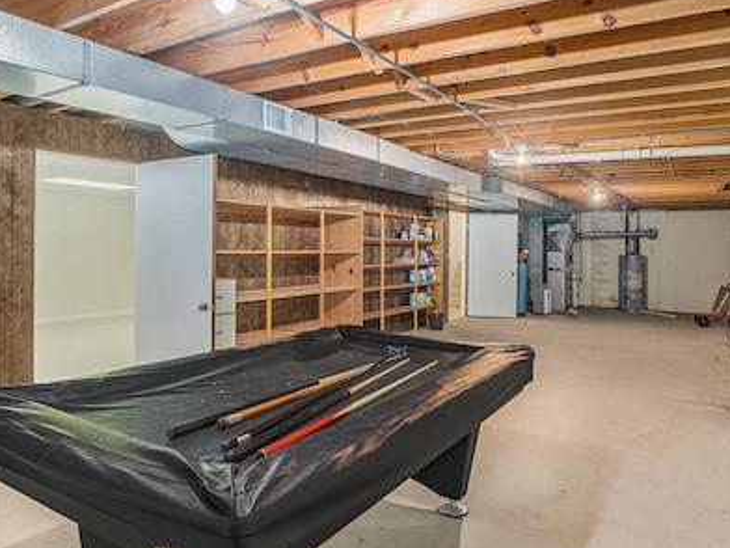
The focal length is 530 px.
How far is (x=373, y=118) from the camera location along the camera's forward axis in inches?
169

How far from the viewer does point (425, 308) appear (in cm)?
816

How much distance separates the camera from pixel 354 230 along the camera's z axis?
6079 millimetres

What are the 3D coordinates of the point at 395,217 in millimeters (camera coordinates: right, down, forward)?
(411, -783, 7240)

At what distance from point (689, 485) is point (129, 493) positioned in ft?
10.2

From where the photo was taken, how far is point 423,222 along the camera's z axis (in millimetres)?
8110

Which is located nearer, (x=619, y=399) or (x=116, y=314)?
(x=619, y=399)

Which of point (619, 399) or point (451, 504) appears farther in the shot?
point (619, 399)

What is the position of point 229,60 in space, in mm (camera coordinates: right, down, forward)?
(-767, -1213, 2957)

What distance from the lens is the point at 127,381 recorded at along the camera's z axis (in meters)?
2.09

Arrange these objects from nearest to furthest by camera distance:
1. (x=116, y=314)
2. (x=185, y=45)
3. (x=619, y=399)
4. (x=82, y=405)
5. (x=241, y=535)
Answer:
(x=241, y=535)
(x=82, y=405)
(x=185, y=45)
(x=619, y=399)
(x=116, y=314)

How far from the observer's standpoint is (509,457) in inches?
135

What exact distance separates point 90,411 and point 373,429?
97cm

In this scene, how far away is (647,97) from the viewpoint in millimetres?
3596

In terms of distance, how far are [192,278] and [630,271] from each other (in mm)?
9659

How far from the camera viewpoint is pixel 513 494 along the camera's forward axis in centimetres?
293

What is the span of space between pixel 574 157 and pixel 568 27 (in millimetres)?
2767

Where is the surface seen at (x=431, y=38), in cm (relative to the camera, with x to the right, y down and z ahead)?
(35, -125, 278)

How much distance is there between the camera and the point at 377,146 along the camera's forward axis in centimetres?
478

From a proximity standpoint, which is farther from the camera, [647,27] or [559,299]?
[559,299]

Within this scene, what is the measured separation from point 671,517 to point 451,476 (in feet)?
3.66

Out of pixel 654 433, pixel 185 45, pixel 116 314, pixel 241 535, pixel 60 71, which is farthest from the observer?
pixel 116 314

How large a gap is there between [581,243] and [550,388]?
7679 mm
